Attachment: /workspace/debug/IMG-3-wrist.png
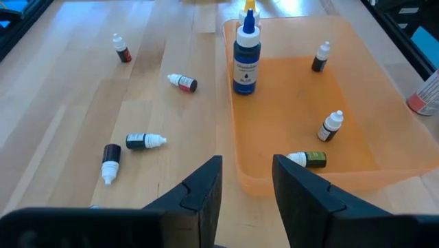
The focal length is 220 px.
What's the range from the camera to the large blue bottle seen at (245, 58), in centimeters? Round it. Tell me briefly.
28 cm from the camera.
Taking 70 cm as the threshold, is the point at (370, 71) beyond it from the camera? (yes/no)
No.
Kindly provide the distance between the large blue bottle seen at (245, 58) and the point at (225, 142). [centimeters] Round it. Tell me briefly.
Approximately 11 cm.
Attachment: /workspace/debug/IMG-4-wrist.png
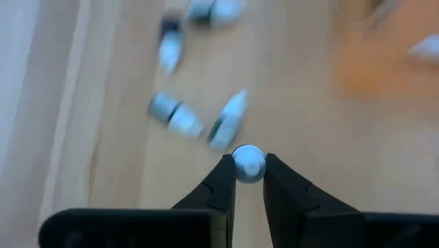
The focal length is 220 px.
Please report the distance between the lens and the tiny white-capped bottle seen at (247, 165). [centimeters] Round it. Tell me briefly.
I'd say 9 cm.
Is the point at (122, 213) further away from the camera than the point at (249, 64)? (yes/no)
No.
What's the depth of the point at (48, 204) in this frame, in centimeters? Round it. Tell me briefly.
It's 19 cm away.
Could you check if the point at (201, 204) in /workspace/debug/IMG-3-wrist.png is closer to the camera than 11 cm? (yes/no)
Yes.
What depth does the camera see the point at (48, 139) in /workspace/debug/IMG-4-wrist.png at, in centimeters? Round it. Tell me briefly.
Close to 20 cm.
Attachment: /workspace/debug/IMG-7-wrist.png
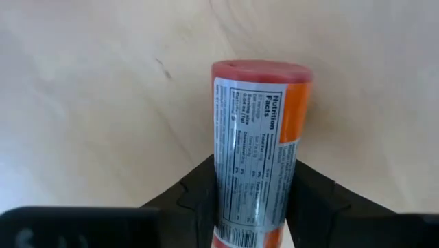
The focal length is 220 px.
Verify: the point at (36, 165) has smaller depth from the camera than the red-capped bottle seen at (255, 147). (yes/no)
No.
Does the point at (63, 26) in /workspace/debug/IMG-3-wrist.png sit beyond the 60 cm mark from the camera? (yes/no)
No.
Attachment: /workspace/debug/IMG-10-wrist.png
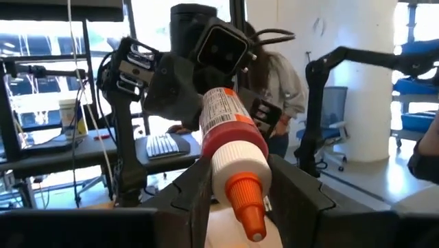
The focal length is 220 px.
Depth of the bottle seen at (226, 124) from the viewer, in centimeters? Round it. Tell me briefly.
It's about 11 cm away.
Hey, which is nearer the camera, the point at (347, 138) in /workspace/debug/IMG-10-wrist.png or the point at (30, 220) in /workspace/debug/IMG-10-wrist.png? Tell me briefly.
That would be the point at (30, 220) in /workspace/debug/IMG-10-wrist.png.
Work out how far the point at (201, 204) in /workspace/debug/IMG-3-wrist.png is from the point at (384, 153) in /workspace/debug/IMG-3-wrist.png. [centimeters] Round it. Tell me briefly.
About 29 cm.
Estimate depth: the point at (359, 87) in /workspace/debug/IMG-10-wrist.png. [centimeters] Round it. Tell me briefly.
It's 298 cm away.
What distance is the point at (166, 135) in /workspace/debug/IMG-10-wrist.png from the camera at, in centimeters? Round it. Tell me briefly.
Looks like 129 cm.
